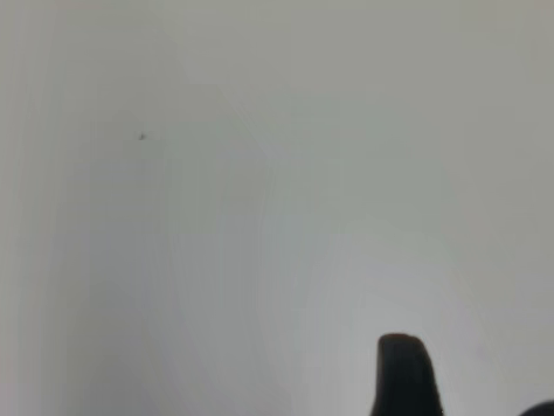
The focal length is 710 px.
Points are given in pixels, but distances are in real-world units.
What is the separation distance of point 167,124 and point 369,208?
0.520 ft

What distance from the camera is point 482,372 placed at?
469 millimetres

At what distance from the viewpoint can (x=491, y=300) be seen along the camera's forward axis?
485 millimetres

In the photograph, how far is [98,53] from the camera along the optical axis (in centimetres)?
54.2

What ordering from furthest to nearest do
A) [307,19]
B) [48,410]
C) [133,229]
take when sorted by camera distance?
1. [307,19]
2. [133,229]
3. [48,410]

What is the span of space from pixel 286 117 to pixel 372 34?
0.315 ft

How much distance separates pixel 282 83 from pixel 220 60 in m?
0.050

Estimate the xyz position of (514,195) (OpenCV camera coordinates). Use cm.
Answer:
(17.0, -0.9, 50.9)

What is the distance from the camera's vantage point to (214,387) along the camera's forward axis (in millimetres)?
464

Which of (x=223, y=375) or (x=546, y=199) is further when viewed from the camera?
(x=546, y=199)

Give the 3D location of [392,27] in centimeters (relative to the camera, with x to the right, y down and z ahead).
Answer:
(8.8, -13.9, 55.2)

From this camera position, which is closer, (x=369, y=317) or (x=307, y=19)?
(x=369, y=317)

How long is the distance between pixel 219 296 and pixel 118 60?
7.68 inches

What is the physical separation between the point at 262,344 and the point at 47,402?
0.461 feet

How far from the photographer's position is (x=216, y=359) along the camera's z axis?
0.470 meters

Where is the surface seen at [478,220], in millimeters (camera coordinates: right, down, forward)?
(143, 9, 503)

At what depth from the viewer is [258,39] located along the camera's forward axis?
1.796 feet

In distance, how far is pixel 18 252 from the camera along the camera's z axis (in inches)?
19.37

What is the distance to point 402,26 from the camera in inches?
21.75

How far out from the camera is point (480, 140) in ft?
1.715

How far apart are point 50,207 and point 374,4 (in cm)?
28.6

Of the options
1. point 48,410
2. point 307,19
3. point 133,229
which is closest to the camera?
point 48,410

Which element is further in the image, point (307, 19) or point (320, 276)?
point (307, 19)
